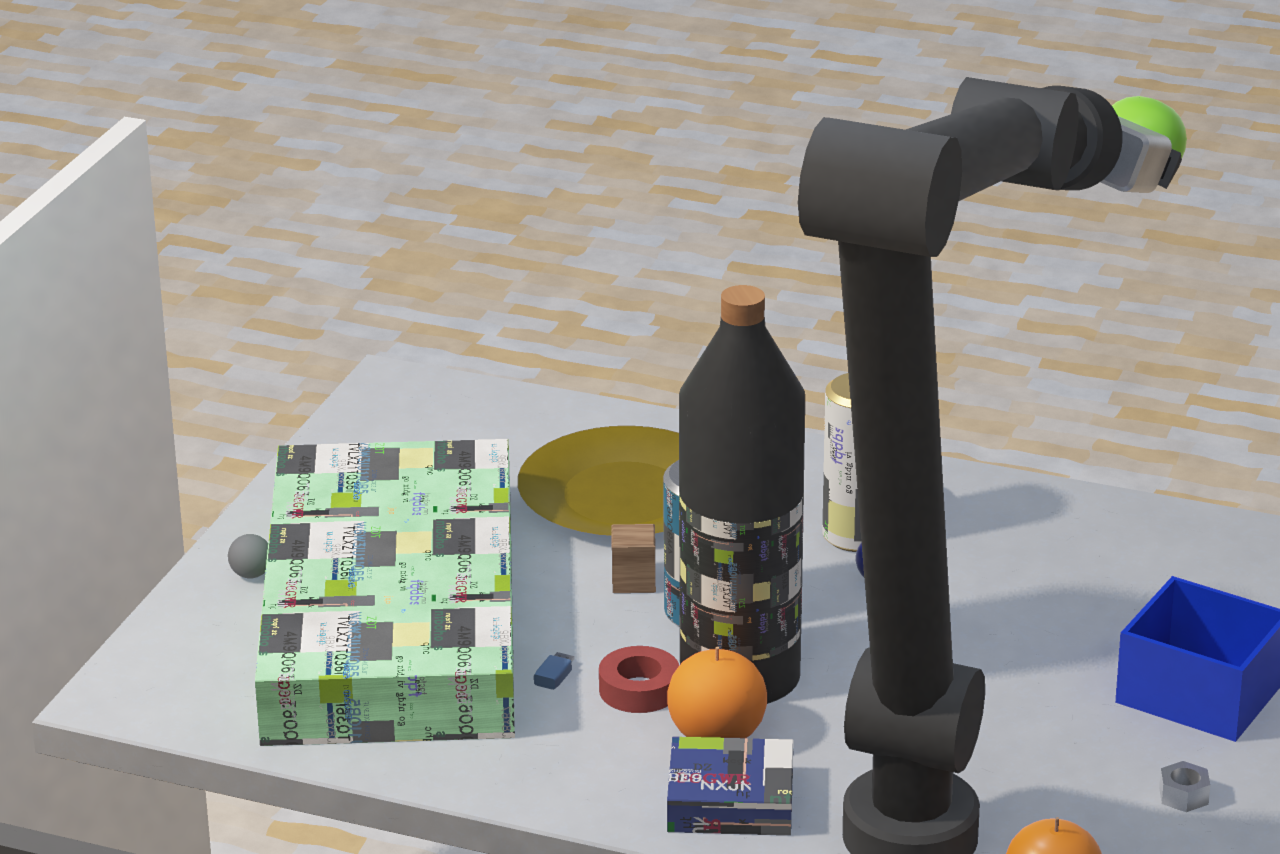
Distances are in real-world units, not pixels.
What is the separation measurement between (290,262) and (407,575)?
2263 mm

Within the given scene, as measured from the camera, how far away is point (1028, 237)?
475.2cm

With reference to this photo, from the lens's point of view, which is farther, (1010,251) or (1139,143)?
(1010,251)

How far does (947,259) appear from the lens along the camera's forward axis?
469.6 centimetres

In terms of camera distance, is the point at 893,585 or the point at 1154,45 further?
the point at 1154,45

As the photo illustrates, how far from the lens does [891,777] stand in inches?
88.51

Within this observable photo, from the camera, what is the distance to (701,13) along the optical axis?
17.871ft

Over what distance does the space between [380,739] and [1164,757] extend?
55.2 cm

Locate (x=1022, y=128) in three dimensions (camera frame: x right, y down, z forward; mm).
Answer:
(256, -200, 2274)

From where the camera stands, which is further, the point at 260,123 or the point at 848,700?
the point at 260,123

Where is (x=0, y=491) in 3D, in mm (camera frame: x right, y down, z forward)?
(-517, 52, 2748)

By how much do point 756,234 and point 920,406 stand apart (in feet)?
9.022

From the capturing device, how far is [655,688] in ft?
7.961

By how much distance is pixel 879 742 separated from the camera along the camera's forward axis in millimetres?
2228

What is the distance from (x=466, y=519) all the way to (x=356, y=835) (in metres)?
1.086

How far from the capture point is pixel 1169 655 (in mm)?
2395

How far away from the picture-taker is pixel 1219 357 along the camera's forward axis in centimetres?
444.8
